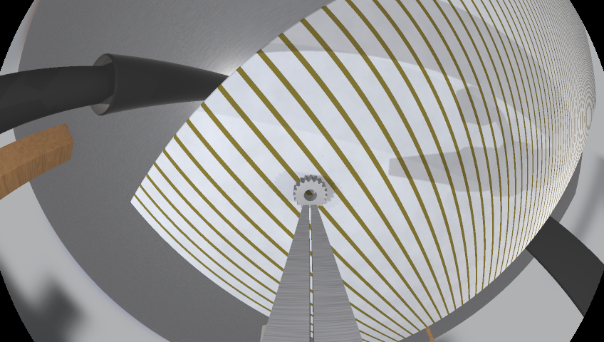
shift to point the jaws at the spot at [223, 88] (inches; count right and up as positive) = -3.5, +3.4
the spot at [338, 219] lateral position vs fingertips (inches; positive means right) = +1.5
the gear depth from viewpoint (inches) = 8.2
